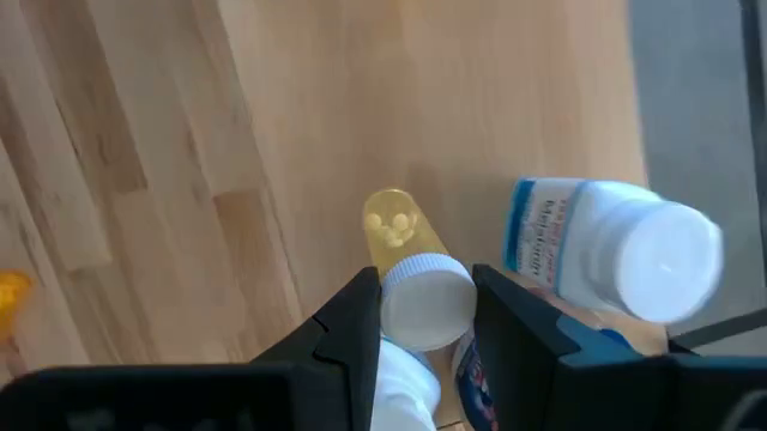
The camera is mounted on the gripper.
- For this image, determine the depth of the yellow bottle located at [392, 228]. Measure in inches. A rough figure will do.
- Roughly 6 inches
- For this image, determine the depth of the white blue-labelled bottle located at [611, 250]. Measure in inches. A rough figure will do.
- Roughly 5 inches
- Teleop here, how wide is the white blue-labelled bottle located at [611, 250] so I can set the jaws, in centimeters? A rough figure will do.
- Roughly 5 centimeters
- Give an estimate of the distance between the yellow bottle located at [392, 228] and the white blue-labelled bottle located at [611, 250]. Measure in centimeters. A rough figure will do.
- Roughly 8 centimeters
